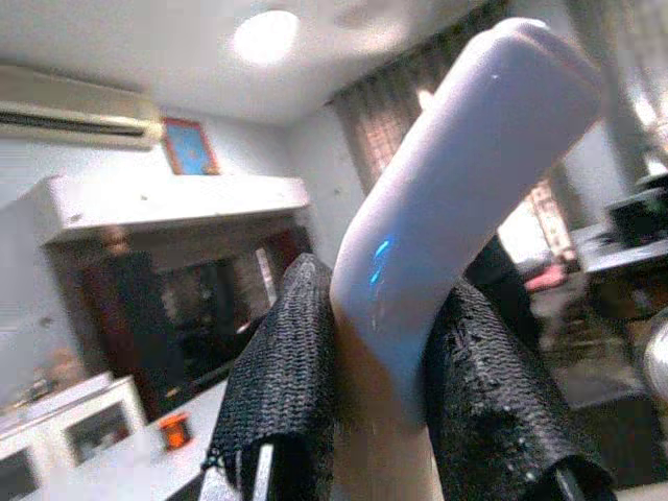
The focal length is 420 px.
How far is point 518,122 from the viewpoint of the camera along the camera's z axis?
67 mm

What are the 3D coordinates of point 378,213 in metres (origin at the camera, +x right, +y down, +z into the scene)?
(0.008, -0.006, 0.072)

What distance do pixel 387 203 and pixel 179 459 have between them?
1.120 meters

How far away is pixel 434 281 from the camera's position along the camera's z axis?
0.071 metres

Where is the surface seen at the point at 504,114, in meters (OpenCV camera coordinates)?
(0.027, -0.021, 0.066)

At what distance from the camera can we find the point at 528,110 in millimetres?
66

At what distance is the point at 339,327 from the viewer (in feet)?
0.253

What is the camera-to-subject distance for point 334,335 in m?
0.077

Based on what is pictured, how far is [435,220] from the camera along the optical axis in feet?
0.227

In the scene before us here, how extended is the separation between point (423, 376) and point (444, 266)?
20 millimetres

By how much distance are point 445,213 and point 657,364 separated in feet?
4.741

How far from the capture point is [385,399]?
0.077 metres

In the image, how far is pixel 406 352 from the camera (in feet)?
0.242

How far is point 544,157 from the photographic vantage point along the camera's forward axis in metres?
0.071

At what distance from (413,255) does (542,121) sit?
0.029 m

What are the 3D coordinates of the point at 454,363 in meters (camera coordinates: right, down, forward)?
(0.018, 0.018, 0.064)

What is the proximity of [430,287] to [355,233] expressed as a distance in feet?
0.053

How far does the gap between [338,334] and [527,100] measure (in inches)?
1.97
